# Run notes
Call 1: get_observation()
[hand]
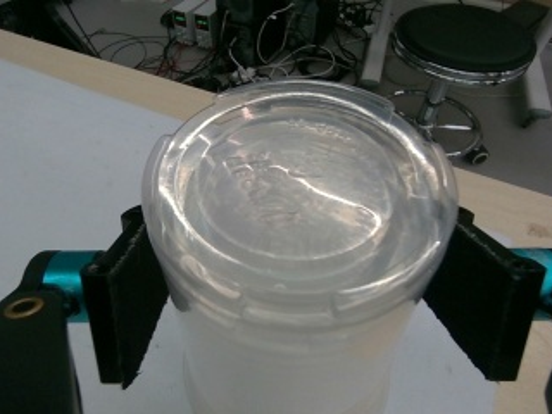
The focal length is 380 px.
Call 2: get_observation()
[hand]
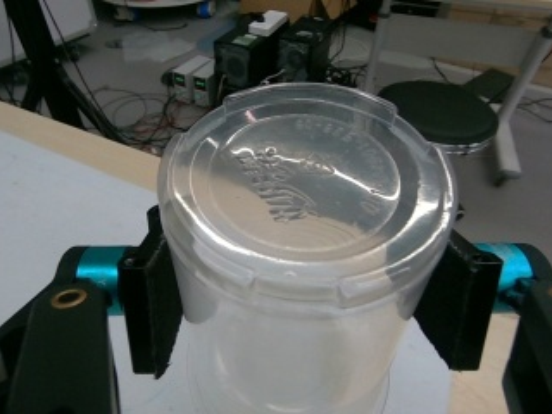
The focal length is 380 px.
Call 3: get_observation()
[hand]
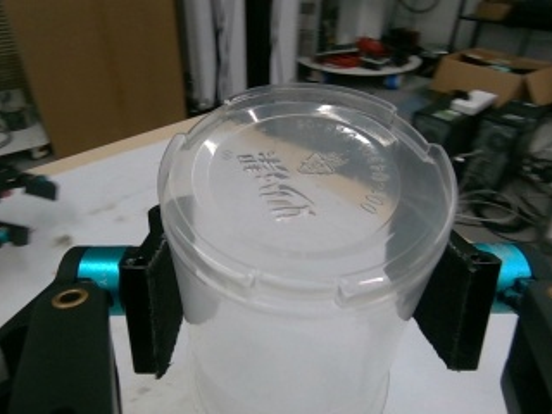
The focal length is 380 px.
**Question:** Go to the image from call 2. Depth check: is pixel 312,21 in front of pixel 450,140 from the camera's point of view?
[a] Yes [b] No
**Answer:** b

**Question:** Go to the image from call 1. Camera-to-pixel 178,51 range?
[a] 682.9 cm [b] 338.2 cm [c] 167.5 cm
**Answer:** c

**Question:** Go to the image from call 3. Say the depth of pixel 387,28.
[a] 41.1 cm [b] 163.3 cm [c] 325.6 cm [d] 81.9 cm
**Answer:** c

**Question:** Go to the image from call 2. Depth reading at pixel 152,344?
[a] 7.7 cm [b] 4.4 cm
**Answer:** a

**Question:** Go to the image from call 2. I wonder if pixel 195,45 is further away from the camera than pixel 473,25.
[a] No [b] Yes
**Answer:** b

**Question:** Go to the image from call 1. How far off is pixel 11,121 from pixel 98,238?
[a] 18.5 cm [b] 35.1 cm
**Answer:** a

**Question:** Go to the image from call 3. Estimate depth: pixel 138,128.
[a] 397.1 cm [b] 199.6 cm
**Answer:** b

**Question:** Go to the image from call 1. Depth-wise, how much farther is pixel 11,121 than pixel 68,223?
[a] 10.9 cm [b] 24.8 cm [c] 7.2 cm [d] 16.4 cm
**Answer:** c

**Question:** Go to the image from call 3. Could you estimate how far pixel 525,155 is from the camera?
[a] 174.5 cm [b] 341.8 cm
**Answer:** a

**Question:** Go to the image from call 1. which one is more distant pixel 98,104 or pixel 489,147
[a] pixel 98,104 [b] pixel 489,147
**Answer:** b

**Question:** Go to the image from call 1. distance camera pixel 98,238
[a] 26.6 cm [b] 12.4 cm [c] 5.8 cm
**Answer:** a

